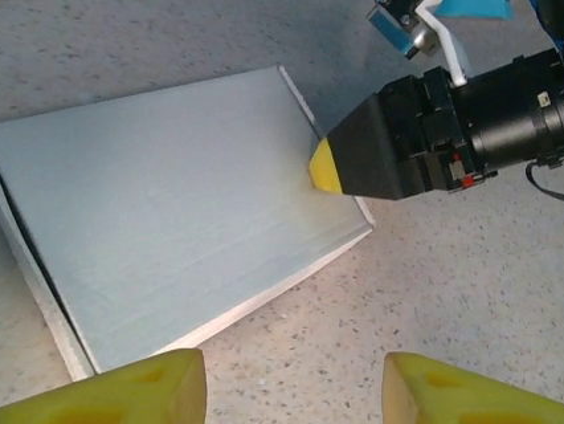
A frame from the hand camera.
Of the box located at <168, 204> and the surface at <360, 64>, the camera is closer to the box located at <168, 204>.
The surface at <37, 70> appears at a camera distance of thirty centimetres.
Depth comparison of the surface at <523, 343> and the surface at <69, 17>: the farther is the surface at <523, 343>.
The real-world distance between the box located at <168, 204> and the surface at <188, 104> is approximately seven centimetres.
